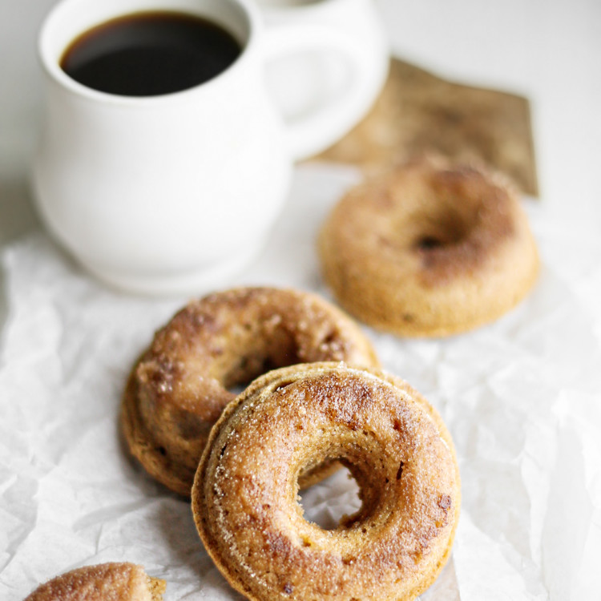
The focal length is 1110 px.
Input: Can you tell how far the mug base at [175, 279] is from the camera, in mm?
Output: 436 mm
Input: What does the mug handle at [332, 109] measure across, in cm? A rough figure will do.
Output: 4 cm
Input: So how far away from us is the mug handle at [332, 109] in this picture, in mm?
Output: 450 mm
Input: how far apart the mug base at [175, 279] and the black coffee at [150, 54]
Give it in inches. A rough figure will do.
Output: 3 in
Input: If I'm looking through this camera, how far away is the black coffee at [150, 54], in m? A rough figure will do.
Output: 0.41 m
